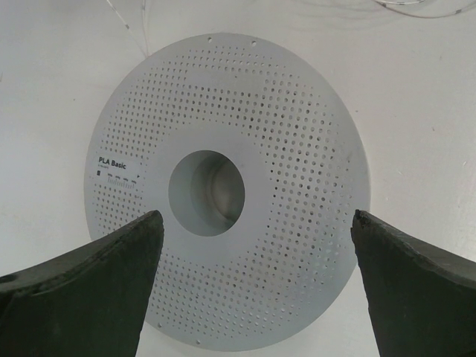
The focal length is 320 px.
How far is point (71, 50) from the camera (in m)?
0.323
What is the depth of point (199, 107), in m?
0.199
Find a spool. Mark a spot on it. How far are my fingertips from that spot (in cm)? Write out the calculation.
Where the fingertips would meet: pixel (257, 217), depth ≈ 14.9 cm
Spool: pixel (227, 149), depth ≈ 19.5 cm
Forward = object depth - fingertip depth = 19.5 - 14.9 = 4.6 cm
Right of the fingertips ≈ -1.9 cm
Down from the fingertips ≈ -3.6 cm
Straight-line distance = √(forward² + right² + down²) = √(4.6² + (-1.9)² + (-3.6)²) = 6.1 cm
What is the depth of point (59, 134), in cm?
33.1
